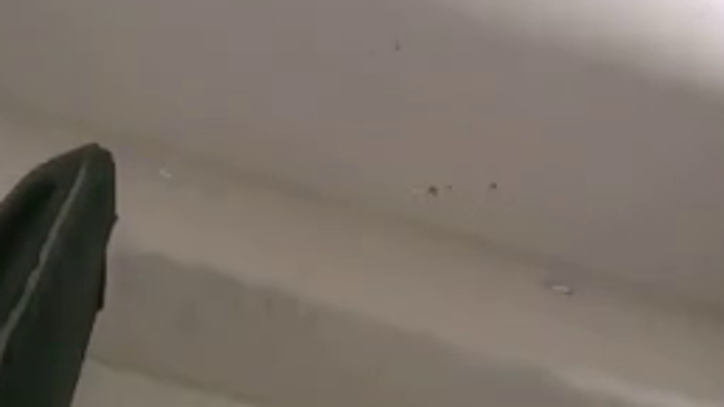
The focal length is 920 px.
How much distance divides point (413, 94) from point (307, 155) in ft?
0.122

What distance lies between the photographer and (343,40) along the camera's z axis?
0.899ft

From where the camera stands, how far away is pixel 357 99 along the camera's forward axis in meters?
0.277

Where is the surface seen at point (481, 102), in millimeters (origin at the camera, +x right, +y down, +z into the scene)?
(37, -31, 279)

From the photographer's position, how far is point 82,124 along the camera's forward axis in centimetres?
26.9

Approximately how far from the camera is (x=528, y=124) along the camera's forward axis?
0.281m

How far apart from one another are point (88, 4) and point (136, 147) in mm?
43

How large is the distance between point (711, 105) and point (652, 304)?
0.067 metres

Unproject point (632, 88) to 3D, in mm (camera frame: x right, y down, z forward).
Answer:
(84, -36, 281)

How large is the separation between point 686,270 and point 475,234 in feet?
0.228

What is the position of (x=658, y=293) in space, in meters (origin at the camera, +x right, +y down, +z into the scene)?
(0.094, 0.028, 0.286)

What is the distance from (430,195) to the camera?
281 mm

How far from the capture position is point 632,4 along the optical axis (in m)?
0.278

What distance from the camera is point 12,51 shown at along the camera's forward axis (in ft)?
0.879

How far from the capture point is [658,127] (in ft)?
0.931

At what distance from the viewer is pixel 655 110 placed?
0.283 meters
